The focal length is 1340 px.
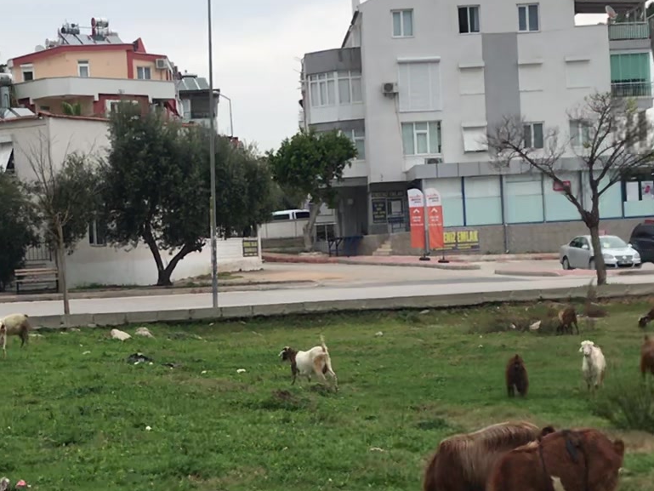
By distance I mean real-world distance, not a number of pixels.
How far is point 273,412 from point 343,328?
1266 cm

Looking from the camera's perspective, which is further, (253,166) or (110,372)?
(253,166)

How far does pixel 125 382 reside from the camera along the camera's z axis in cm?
1865

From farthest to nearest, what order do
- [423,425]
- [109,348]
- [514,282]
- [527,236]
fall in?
[527,236]
[514,282]
[109,348]
[423,425]

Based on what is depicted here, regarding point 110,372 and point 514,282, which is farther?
point 514,282

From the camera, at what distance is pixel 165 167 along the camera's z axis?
47953 millimetres

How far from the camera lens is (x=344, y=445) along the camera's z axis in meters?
13.1

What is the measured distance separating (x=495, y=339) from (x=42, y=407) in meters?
11.2

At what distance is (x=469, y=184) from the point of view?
70375 millimetres

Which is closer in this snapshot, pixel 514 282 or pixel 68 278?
pixel 514 282

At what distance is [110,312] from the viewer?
95.2 feet

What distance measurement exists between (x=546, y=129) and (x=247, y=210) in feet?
102

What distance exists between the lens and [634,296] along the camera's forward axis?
32.2 meters

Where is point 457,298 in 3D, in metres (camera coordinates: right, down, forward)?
(2.98, 1.21, 30.72)

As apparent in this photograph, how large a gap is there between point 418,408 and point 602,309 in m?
14.5

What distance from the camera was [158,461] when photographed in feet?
39.6

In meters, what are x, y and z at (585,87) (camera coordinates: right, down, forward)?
(14.42, -8.81, 76.22)

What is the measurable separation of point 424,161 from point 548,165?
57.9 feet

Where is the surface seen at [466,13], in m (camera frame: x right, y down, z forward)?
(7.81, -13.01, 76.49)

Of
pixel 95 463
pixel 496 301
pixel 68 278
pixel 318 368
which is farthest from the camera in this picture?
pixel 68 278

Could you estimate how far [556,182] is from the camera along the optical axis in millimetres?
40339

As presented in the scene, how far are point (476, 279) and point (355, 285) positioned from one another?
4133 mm

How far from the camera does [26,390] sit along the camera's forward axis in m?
18.2
